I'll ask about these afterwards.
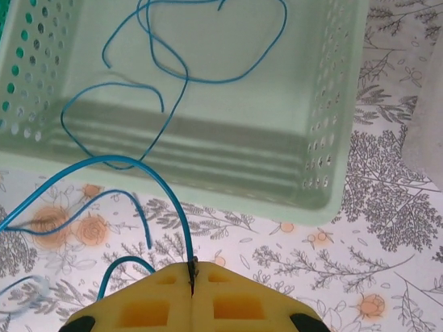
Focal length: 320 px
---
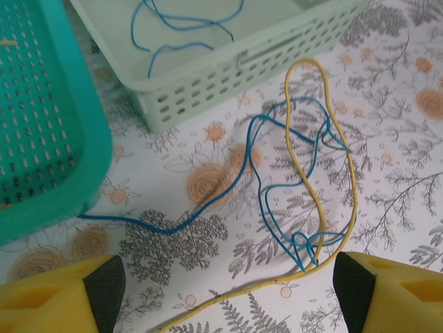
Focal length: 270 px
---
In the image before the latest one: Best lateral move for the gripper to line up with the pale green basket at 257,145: right.
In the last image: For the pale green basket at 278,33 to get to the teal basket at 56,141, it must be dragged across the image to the left.
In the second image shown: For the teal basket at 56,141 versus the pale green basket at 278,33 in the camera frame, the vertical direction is down.
